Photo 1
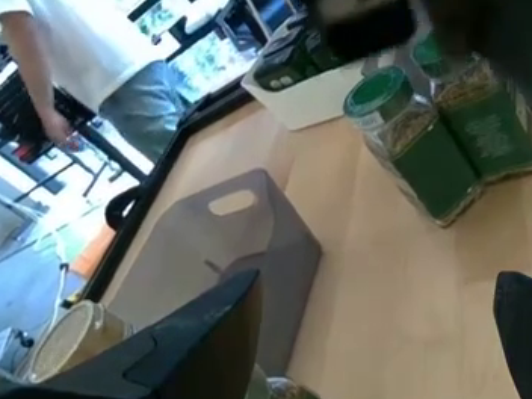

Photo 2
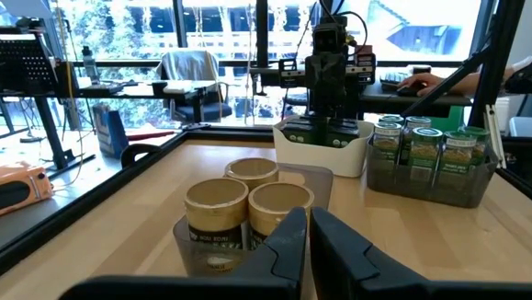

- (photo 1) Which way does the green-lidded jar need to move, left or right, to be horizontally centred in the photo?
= left
